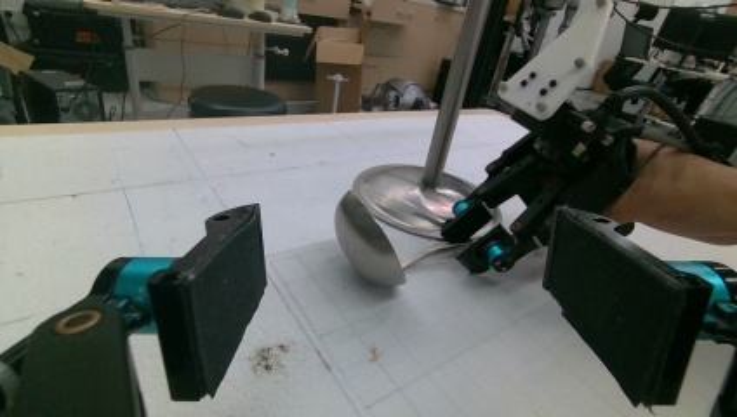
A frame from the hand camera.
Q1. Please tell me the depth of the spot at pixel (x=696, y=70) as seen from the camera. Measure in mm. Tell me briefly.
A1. Approximately 3213 mm.

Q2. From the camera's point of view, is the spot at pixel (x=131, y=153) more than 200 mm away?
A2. yes

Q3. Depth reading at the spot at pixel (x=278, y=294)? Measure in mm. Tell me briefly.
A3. The spot at pixel (x=278, y=294) sits about 235 mm away.

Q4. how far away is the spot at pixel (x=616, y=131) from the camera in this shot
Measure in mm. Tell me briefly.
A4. Approximately 235 mm.

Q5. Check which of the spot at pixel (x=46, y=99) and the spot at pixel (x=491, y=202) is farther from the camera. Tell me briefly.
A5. The spot at pixel (x=46, y=99), it's more distant.

